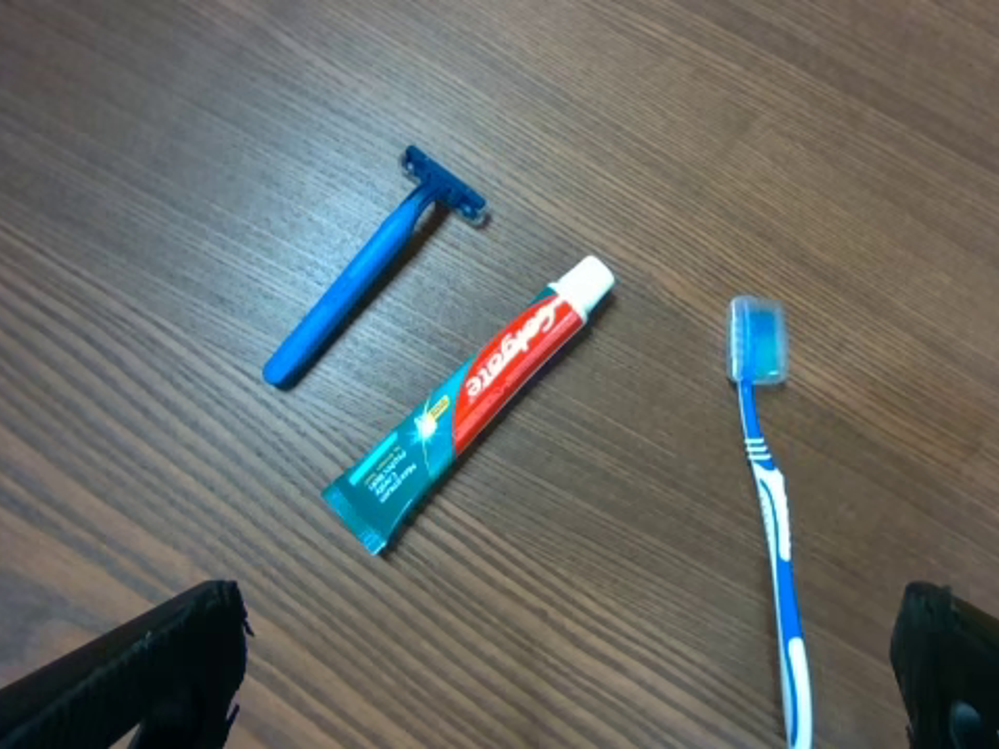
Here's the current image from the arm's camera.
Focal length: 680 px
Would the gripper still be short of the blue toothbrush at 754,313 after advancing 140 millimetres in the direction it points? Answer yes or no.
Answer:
yes
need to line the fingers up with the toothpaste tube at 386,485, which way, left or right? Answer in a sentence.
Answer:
With the gripper as reference, the toothpaste tube sits to the left.
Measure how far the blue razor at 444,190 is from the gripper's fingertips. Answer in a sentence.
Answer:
Measured at the fingertips, my distance to the blue razor at 444,190 is 222 millimetres.
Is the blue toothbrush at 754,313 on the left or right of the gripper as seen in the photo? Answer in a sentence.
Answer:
With the gripper as reference, the blue toothbrush at 754,313 sits to the right.
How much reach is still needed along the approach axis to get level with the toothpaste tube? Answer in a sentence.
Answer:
The forward distance from the fingertips along the tool axis to the toothpaste tube is 145 millimetres.
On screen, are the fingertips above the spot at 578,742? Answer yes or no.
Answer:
Yes.
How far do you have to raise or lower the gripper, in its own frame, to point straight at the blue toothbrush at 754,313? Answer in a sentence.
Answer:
In the gripper's own frame, the vertical correction needed to align with the blue toothbrush at 754,313 is 29 millimetres down.
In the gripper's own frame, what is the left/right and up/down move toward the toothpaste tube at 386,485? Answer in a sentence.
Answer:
The in-plane displacement from the gripper axis to the toothpaste tube at 386,485 amounts to 72 millimetres to the left and 81 millimetres down.
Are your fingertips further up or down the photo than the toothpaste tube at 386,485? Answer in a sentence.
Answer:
In the photo, the fingertips appear further down.
